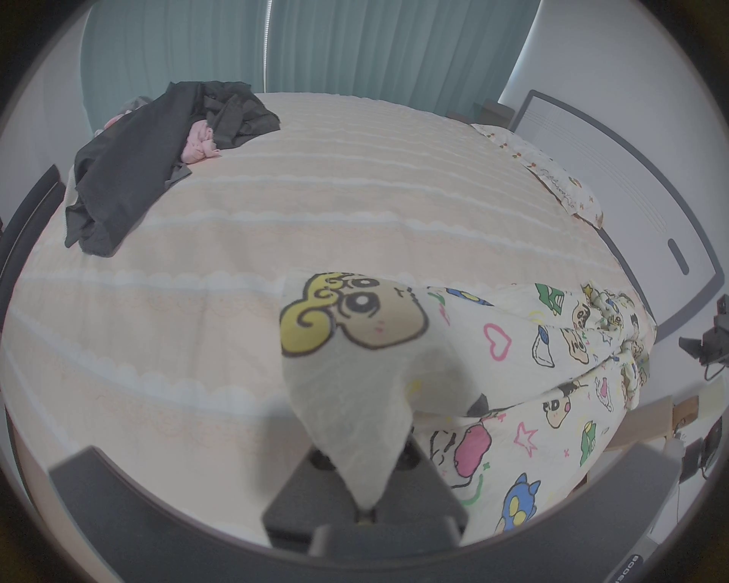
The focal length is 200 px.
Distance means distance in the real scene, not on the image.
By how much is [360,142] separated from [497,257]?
0.303 meters

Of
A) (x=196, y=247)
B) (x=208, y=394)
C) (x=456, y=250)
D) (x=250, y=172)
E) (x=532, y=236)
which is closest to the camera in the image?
(x=208, y=394)

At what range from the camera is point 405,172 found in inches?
10.33

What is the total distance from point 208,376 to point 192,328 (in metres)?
0.035

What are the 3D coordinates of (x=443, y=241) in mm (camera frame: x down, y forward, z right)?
(-51, 189, 82)

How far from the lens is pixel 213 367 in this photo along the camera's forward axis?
0.095 m

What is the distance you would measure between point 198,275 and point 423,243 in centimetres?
19.5

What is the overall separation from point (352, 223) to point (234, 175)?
0.175 metres

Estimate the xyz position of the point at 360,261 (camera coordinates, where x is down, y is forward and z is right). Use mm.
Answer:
(-24, 156, -2)

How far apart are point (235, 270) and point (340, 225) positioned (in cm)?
9.7

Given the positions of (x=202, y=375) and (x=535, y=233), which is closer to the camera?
(x=202, y=375)

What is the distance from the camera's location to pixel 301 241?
157mm

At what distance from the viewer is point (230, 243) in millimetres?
144

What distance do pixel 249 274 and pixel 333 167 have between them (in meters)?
0.191

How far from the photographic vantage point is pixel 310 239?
160 mm

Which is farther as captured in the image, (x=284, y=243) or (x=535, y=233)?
(x=535, y=233)

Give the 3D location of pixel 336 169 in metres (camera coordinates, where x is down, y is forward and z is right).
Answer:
(-0.162, 0.234, -0.035)

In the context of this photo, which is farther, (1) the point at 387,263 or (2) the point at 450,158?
(2) the point at 450,158

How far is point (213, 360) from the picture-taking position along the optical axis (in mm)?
97

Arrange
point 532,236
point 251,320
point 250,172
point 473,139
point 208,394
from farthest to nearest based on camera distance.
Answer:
point 473,139 → point 532,236 → point 250,172 → point 251,320 → point 208,394

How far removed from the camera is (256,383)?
0.096 meters

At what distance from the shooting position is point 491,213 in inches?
9.90

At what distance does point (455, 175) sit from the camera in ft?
0.986
